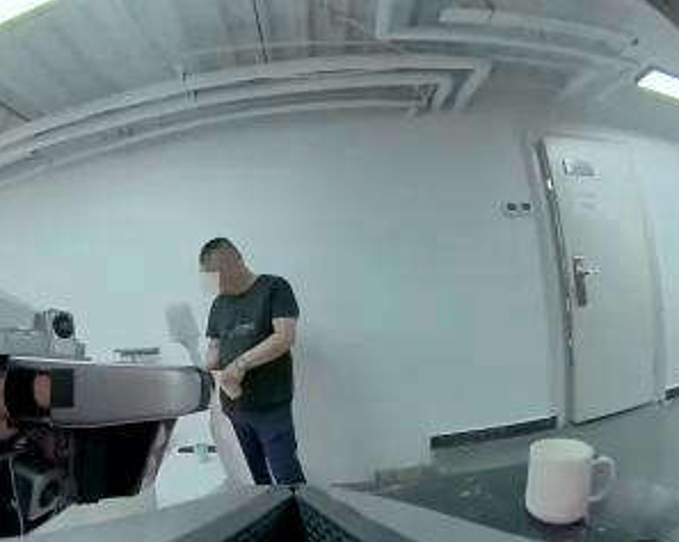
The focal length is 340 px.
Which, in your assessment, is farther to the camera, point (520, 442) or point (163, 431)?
point (520, 442)

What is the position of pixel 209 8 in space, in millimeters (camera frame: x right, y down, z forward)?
(-668, -1487, 1627)

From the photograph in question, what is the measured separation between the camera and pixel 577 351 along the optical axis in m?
2.088

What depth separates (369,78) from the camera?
2006 mm

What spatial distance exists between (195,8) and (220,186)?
1.071m

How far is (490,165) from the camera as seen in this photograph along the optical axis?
7.567 ft

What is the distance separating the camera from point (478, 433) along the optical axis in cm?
199.2

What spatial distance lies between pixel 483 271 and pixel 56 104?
123.69 inches

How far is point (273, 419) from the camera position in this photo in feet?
4.442

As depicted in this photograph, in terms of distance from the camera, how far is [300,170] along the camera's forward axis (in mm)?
2203

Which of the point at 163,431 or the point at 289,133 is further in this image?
the point at 289,133

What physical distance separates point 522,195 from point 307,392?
1.937 m

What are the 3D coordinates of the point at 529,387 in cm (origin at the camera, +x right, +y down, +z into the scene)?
(125.8, 72.6, 206.6)

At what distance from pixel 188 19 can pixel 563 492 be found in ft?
7.956

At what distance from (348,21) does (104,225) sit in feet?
6.696

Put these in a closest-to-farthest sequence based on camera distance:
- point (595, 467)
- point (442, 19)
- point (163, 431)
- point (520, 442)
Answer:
point (163, 431), point (595, 467), point (442, 19), point (520, 442)

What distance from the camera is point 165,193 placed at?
83.47 inches

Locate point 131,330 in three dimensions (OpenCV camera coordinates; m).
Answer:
(-1.343, 0.362, 1.961)

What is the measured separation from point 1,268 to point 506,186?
3.790 metres

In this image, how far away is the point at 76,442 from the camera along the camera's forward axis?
14.3 centimetres

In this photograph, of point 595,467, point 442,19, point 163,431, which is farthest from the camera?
point 442,19

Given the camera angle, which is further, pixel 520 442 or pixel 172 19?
pixel 520 442

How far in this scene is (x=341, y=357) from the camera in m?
2.027
